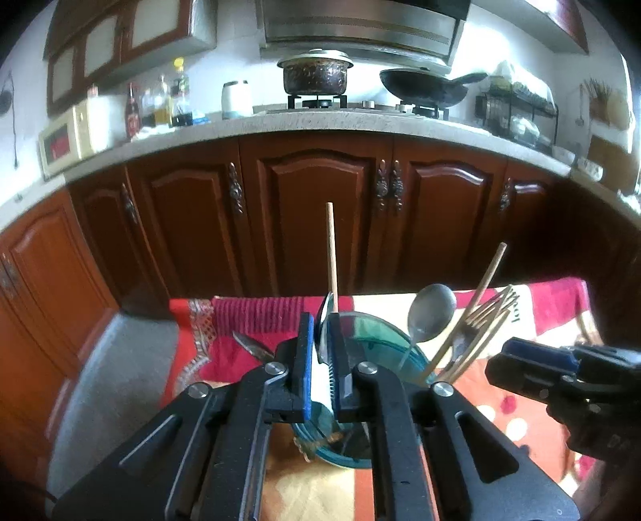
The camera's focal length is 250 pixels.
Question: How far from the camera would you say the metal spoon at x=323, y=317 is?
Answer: 12.2 centimetres

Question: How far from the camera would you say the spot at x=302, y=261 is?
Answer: 77.8 centimetres

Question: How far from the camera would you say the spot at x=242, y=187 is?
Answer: 63.2 centimetres

